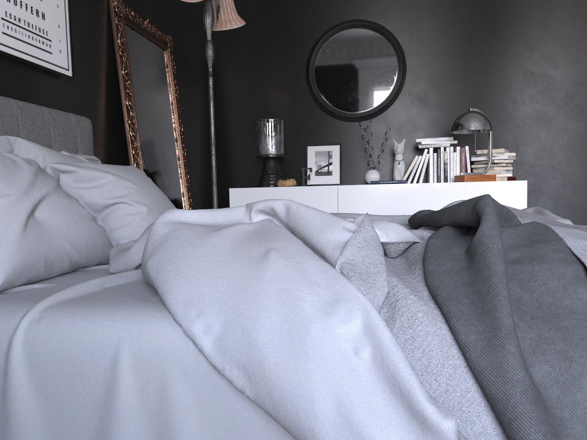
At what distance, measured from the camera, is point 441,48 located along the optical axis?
15.1 ft

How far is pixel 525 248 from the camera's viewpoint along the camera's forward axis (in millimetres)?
1121

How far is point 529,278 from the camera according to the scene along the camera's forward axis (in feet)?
3.33

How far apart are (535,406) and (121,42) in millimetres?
3478

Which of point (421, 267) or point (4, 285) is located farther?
point (4, 285)

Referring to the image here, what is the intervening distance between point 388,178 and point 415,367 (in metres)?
3.94

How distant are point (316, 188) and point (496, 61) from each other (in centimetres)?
201

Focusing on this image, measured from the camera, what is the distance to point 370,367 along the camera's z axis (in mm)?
934

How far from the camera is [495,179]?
407 centimetres

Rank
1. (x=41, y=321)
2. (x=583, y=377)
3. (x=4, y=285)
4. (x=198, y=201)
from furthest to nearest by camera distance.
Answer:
(x=198, y=201) > (x=4, y=285) > (x=41, y=321) > (x=583, y=377)

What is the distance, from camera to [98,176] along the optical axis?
7.06 feet

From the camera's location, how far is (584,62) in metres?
4.41

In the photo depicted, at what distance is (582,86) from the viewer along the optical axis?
14.5 feet

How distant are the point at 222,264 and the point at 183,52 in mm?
4106

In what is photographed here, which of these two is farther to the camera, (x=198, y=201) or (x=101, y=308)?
(x=198, y=201)

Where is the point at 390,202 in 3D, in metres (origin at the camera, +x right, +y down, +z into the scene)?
(0.79, -0.22, 4.13)

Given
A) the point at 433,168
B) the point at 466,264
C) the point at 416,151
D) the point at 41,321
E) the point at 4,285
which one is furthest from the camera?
the point at 416,151

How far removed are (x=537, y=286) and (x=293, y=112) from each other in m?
4.08

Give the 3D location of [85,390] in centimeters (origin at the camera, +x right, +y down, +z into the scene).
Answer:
(-46, 35, 112)

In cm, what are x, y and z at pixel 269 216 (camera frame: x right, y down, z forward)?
(-7, -4, 148)

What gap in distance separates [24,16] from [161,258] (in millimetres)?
2009

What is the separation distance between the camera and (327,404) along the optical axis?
91cm

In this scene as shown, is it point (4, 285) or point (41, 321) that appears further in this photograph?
point (4, 285)
